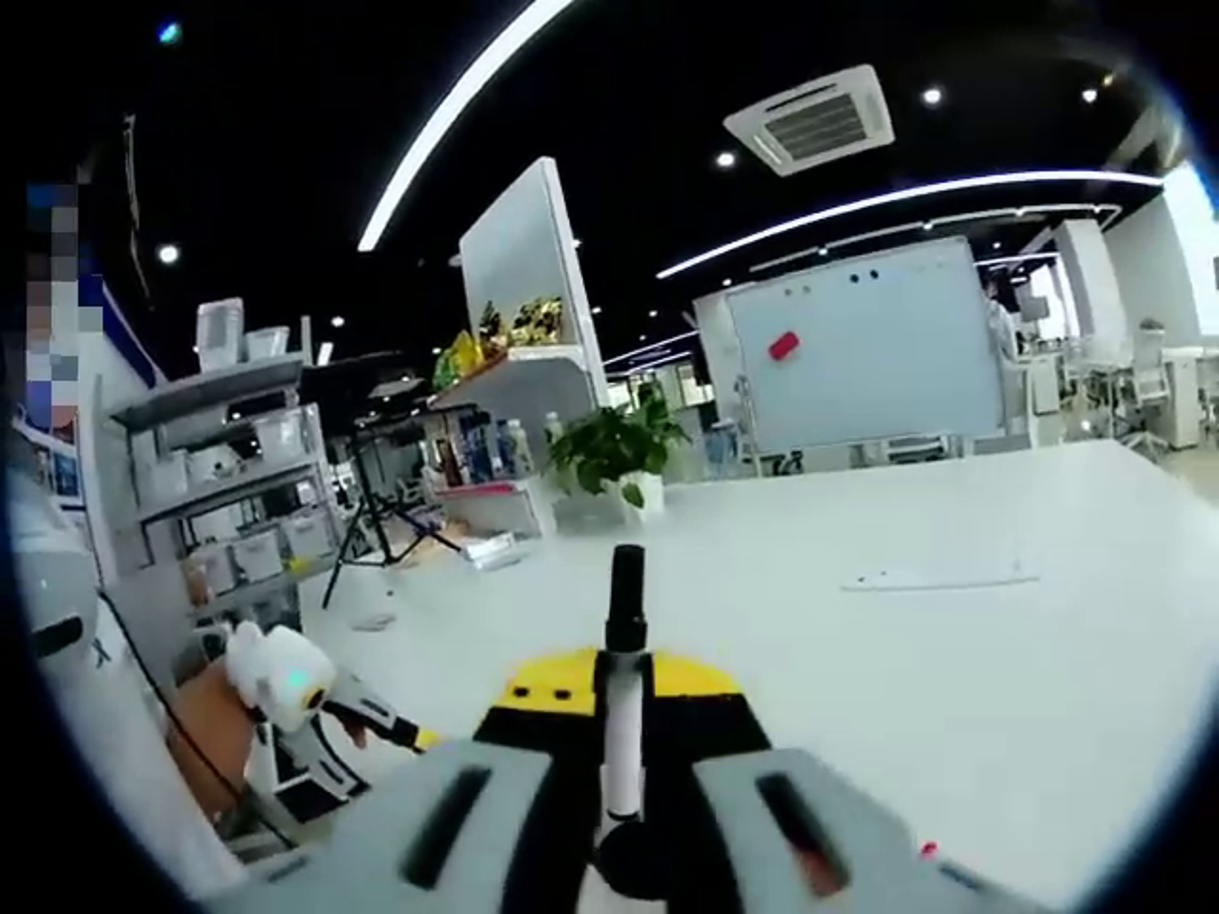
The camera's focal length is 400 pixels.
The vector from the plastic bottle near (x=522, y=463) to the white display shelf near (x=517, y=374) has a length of 0.29 meters.
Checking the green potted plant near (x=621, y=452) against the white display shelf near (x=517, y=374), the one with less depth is the green potted plant.
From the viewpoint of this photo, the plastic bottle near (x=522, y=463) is 1.18 meters away.
